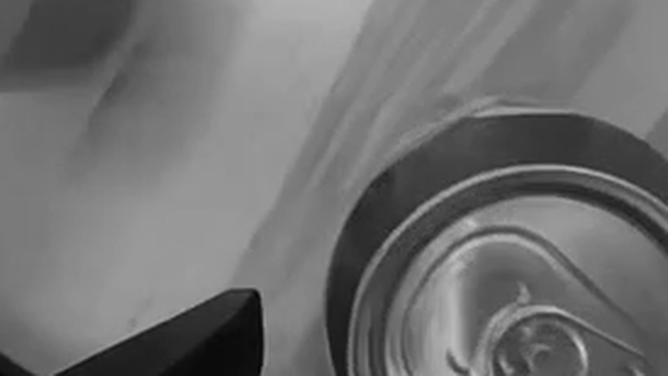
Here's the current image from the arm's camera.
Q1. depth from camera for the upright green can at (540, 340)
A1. around 11cm

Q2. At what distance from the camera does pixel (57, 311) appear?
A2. around 26cm

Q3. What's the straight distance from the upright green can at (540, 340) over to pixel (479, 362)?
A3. around 1cm

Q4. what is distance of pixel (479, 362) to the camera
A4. around 11cm

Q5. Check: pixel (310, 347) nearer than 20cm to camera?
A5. no

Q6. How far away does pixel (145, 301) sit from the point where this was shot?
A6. around 25cm

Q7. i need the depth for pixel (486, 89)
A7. around 22cm

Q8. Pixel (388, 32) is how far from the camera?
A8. around 23cm

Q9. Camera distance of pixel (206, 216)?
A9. around 24cm

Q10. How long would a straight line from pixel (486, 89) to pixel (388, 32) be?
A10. around 3cm

